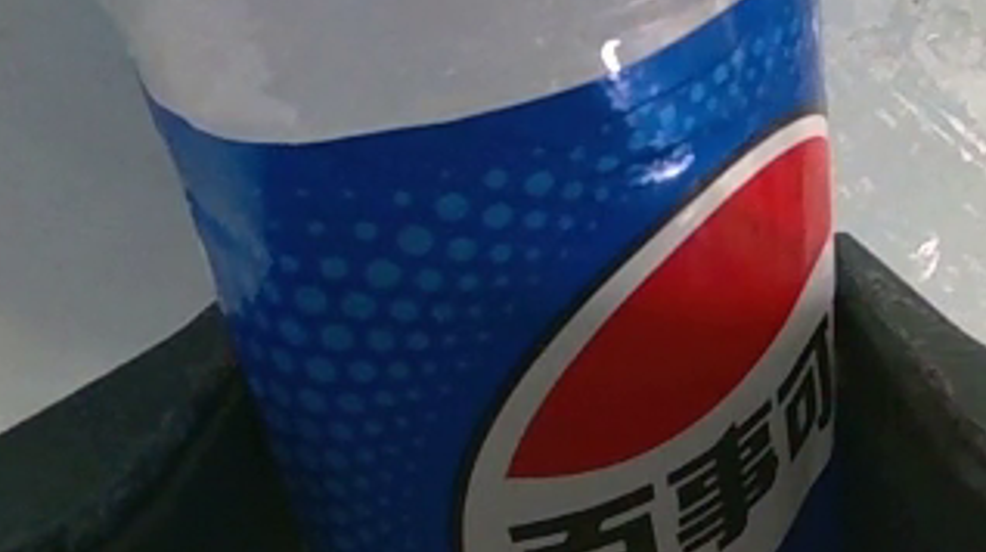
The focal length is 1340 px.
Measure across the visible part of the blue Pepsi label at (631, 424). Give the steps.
True size ≈ 4.6 cm
Endpoints: (298, 510), (836, 372)
Size in the image = √((836 − 298)² + (510 − 372)²) = 555 px
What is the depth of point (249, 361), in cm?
10.0
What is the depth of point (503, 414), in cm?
9.5
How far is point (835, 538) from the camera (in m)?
0.121
